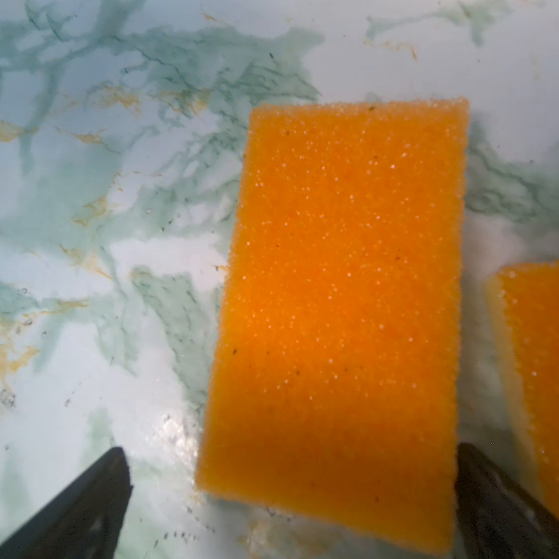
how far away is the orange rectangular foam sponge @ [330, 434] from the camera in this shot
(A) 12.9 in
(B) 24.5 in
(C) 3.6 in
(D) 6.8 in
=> C
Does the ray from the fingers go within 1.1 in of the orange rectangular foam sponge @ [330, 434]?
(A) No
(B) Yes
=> B
